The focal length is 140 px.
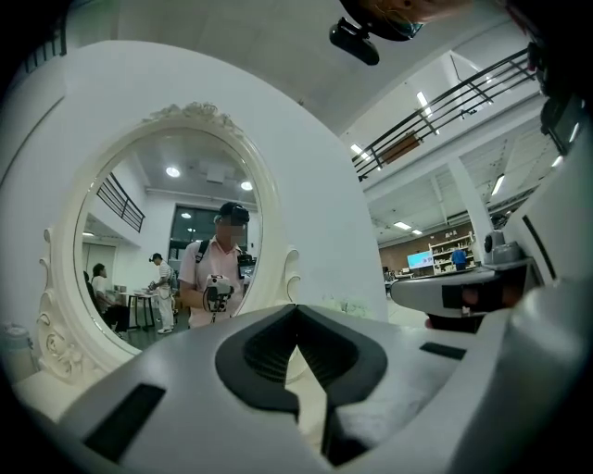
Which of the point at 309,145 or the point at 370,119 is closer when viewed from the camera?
the point at 309,145

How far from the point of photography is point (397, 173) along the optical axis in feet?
6.764

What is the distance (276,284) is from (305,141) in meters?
0.654

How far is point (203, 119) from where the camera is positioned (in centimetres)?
29.0

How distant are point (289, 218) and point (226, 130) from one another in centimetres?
32.3

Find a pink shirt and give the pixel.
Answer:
[216, 272]

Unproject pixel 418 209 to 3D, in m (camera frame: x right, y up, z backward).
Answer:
(3.618, 0.789, -3.292)

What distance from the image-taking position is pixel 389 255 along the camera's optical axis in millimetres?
5083

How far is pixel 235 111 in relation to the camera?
1.265 feet

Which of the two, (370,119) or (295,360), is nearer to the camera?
(295,360)

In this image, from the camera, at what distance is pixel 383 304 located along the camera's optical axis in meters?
0.610

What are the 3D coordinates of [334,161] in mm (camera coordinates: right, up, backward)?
(227, 428, -726)

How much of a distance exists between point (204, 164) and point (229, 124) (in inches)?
5.55

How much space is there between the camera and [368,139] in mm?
3849

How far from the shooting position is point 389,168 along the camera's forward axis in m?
2.145

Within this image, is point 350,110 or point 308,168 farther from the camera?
point 350,110

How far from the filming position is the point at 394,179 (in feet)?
7.011

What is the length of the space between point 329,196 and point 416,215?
489.8cm

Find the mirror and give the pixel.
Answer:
(168,232)
